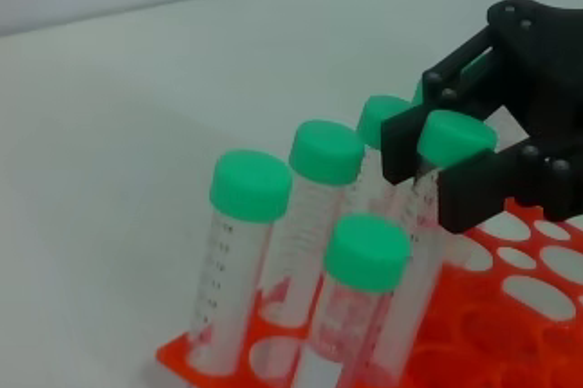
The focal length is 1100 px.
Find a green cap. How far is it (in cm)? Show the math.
Position in the image: (249, 179)
Opposite edges: (214, 179), (289, 194)
Size in pixels = √((289 - 214)² + (194 - 179)²) = 76 px
Actual size ≈ 1.9 cm
Depth = focal length × actual size / size in pixels = 1100 × 1.9 / 76 = 27.5 cm
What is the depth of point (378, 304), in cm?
28.1
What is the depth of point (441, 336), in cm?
37.1
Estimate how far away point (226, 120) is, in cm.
56.6
